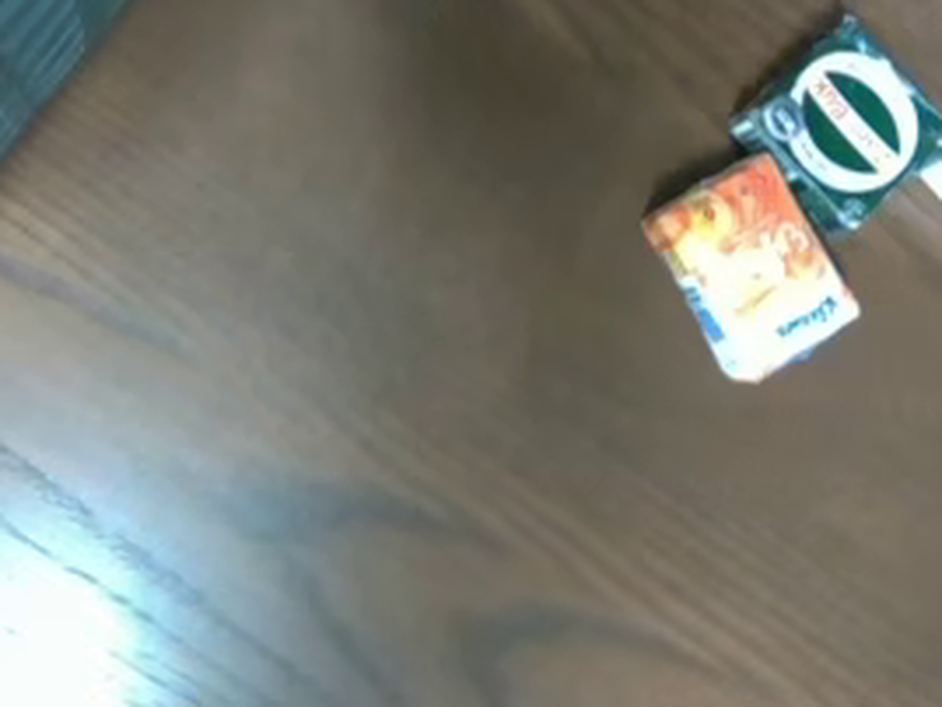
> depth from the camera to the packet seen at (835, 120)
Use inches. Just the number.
17.7
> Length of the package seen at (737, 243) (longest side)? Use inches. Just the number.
3.0
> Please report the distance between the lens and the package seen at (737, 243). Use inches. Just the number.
16.9
